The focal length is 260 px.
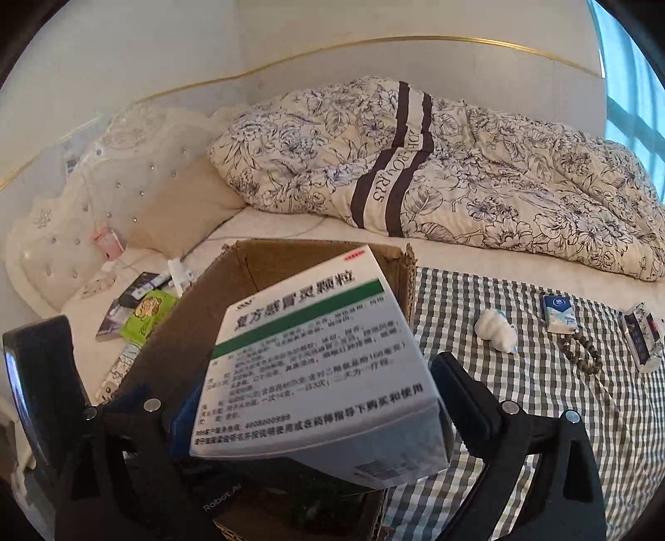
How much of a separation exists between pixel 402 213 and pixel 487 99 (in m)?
0.837

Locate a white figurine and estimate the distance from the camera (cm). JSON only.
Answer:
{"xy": [497, 331], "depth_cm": 26.4}

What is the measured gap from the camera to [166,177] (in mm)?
860

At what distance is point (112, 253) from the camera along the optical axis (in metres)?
0.649

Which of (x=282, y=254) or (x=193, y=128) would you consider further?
(x=193, y=128)

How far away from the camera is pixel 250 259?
0.999 feet

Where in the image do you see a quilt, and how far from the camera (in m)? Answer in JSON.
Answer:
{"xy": [457, 175], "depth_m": 0.550}

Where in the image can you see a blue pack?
(559, 313)

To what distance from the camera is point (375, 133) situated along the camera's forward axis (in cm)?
65.2

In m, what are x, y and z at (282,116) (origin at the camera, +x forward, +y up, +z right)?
(0.683, 0.513, -0.156)

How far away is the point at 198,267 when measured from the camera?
543mm

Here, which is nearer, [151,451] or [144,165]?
[151,451]

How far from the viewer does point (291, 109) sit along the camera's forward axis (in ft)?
2.263

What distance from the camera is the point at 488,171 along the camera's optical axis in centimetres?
55.0

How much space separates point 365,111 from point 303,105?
20.8 centimetres

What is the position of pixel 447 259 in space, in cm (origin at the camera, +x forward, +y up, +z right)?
(43.5, 3.7, 21.1)

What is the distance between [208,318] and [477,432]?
0.270 m

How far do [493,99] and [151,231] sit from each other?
1377 mm

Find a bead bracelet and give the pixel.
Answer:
(582,354)

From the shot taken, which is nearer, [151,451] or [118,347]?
[151,451]

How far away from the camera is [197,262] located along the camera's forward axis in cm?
56.1

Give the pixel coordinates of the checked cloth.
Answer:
(540, 395)
